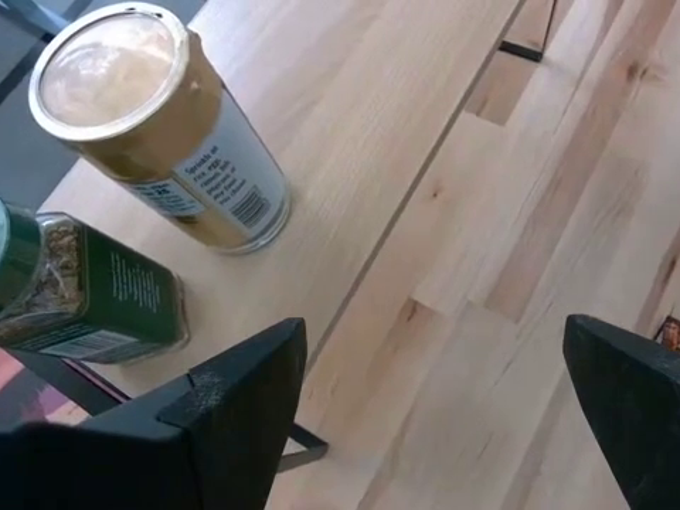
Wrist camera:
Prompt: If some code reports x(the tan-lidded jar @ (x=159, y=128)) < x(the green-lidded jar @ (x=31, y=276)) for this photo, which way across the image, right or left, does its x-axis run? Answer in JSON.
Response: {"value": "left"}

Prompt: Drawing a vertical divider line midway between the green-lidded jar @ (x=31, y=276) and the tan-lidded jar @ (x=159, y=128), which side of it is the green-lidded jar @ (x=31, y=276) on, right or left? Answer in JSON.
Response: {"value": "left"}

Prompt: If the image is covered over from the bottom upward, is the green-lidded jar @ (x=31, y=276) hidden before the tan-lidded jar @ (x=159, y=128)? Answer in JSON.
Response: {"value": "yes"}

